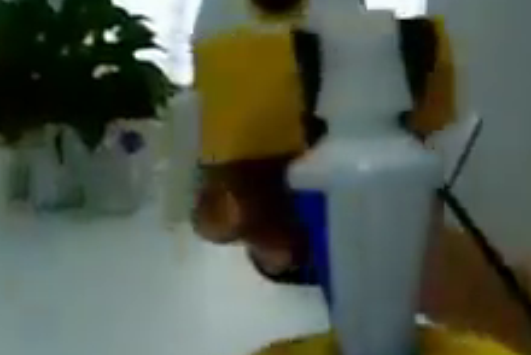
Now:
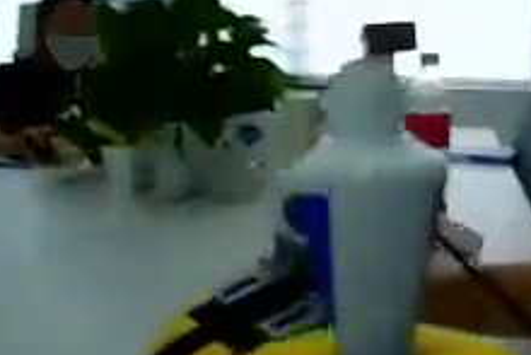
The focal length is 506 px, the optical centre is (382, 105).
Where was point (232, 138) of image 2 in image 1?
[114, 145]
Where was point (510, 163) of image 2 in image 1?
hidden
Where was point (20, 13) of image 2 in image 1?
out of view
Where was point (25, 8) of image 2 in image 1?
out of view
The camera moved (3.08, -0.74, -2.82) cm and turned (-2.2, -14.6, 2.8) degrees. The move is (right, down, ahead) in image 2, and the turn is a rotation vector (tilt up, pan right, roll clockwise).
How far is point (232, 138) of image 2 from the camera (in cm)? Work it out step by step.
In image 1: (114, 145)
Lens distortion: too large to triangulate
Estimated depth ≈ 80.1 cm
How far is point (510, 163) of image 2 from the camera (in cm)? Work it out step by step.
In image 1: hidden, so can't triangulate
Estimated depth ≈ 127.0 cm
